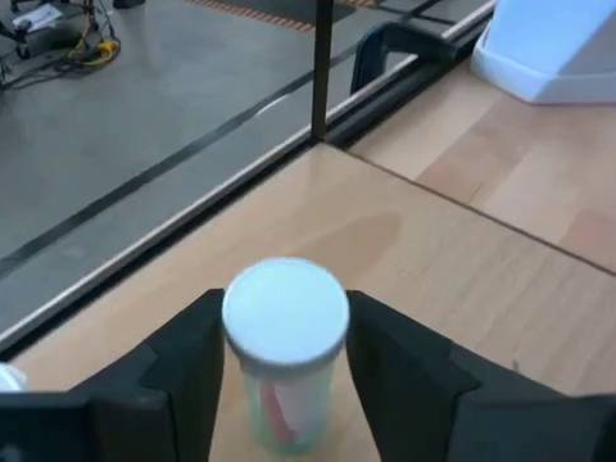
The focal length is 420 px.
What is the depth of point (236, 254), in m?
0.18
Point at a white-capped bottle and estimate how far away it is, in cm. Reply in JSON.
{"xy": [285, 322], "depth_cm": 9.0}
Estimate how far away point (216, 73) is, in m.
2.12
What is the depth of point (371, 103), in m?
0.31
